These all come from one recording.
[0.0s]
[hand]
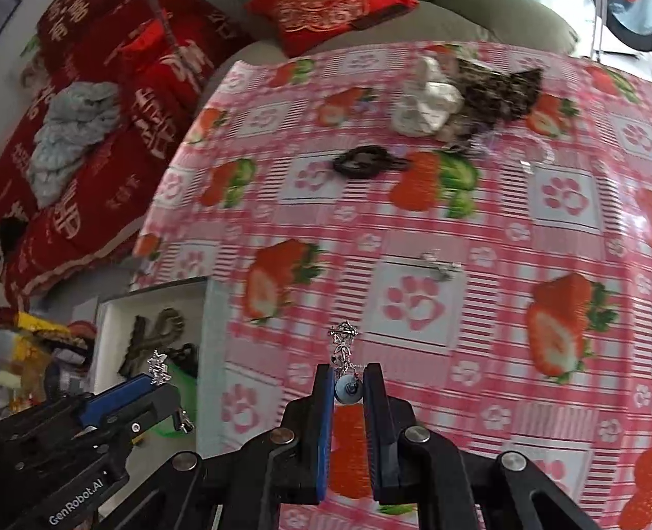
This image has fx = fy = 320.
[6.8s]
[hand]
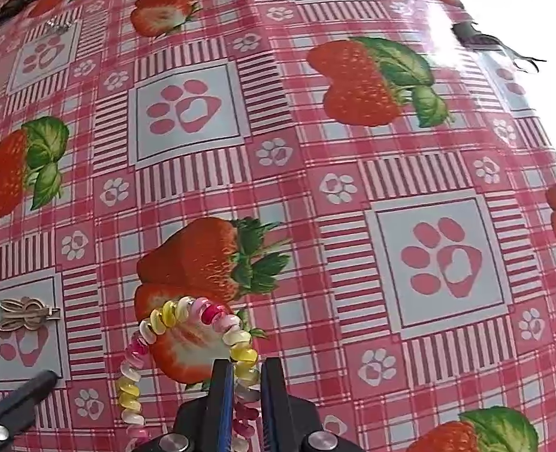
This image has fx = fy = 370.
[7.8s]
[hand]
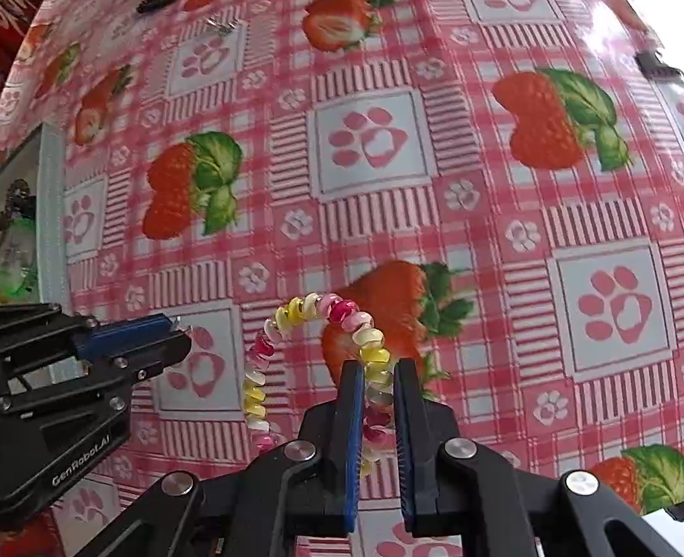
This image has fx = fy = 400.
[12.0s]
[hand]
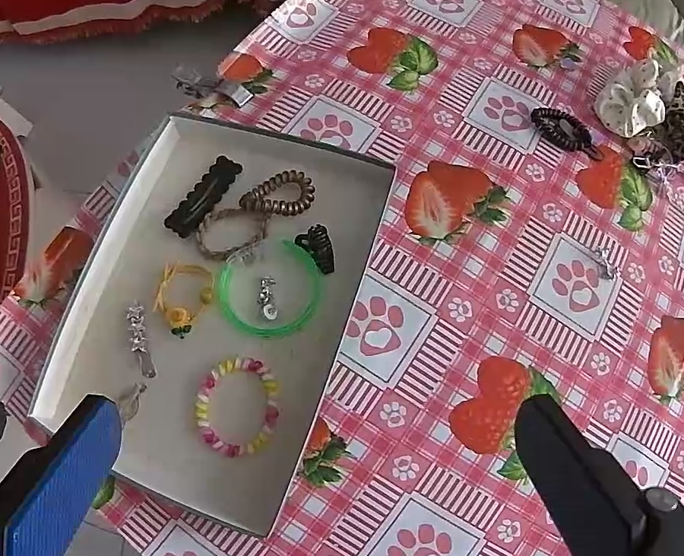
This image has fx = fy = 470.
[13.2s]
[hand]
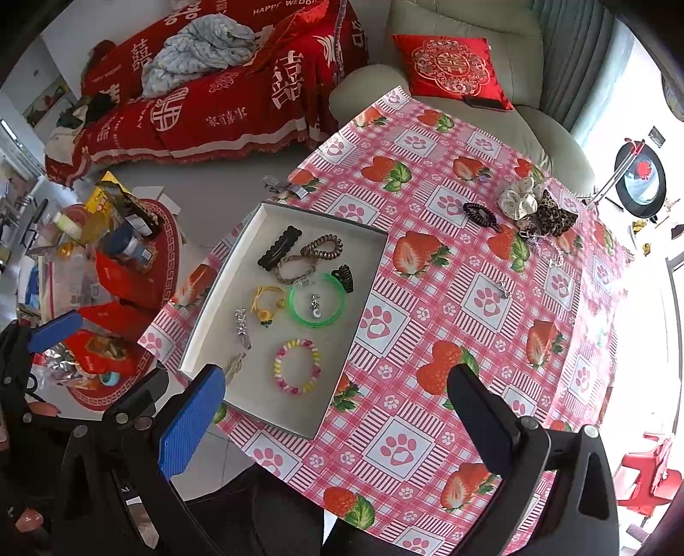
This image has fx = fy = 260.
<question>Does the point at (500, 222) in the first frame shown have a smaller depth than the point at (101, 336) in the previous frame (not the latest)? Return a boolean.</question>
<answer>true</answer>
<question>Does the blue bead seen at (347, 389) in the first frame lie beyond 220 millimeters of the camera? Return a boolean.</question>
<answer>false</answer>
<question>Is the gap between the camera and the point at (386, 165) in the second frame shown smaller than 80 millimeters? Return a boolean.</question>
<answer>false</answer>
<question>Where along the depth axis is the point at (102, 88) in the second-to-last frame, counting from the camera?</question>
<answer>1084 millimeters</answer>
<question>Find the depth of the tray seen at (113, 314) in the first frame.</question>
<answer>355 millimeters</answer>
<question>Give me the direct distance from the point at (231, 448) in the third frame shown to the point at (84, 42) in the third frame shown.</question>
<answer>499 millimeters</answer>
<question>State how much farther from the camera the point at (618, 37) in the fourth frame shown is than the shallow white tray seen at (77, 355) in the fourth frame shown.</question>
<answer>115 millimeters</answer>
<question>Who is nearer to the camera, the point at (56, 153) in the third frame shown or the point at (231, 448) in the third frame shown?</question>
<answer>the point at (231, 448) in the third frame shown</answer>
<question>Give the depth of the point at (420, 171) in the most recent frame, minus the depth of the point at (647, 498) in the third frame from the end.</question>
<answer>282 millimeters</answer>
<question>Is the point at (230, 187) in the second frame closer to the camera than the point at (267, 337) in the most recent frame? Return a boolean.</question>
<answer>true</answer>
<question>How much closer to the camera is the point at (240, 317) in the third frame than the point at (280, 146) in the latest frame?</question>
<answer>805 millimeters</answer>
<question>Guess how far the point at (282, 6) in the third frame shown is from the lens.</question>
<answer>280 millimeters</answer>
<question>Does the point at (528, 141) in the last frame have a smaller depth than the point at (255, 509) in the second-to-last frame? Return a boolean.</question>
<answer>false</answer>
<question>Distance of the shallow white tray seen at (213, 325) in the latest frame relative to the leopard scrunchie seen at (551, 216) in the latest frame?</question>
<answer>609 millimeters</answer>
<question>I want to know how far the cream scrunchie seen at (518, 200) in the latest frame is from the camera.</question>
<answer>362 millimeters</answer>
